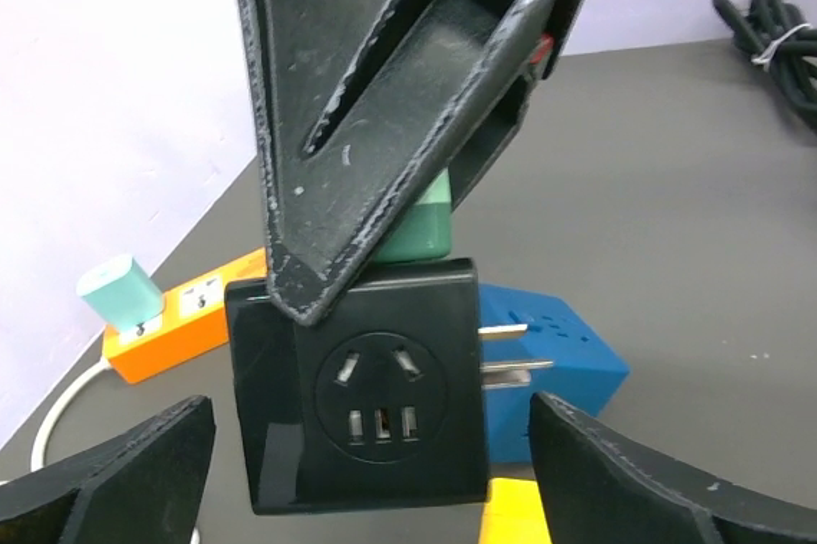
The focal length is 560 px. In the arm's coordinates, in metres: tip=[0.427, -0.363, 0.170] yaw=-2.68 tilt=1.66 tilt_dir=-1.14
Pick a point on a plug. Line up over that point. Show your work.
Plug: pixel (418, 228)
Spot straight below the gripper: (368, 408)
Gap right in the image ≈ 0.027 m
Gap up in the image ≈ 0.013 m
Image right, in the arm's axes = (cos(yaw), sin(yaw)) = (cos(-2.68), sin(-2.68)) = (-0.895, -0.445)
Image up, in the arm's axes = (-sin(yaw), cos(yaw)) = (0.445, -0.895)
Move = gap right × image right + gap up × image up = 0.027 × (-0.895, -0.445) + 0.013 × (0.445, -0.895) = (-0.018, -0.024) m
New position = tip + move = (0.427, -0.363) + (-0.018, -0.024) = (0.409, -0.387) m
Length of the move = √((-0.018)² + (-0.024)²) = 0.030 m
Lined up already (within 0.02 m)? 0.030 ≥ 0.02, so no
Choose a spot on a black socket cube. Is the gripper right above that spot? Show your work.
Black socket cube: pixel (358, 386)
Spot straight below the gripper: (368, 408)
Gap right in the image ≈ 0.004 m
Gap up in the image ≈ -0.009 m, ignoring height (the point only appears above the landing spot because of the viewpoint)
Image right, in the arm's axes = (cos(yaw), sin(yaw)) = (cos(-2.68), sin(-2.68)) = (-0.895, -0.445)
Image up, in the arm's axes = (-sin(yaw), cos(yaw)) = (0.445, -0.895)
Move = gap right × image right + gap up × image up = 0.004 × (-0.895, -0.445) + (-0.009) × (0.445, -0.895) = (-0.008, 0.006) m
New position = tip + move = (0.427, -0.363) + (-0.008, 0.006) = (0.419, -0.357) m
Length of the move = √((-0.008)² + 0.006²) = 0.010 m
Lined up (within 0.02 m)? 0.010 < 0.02, so yes
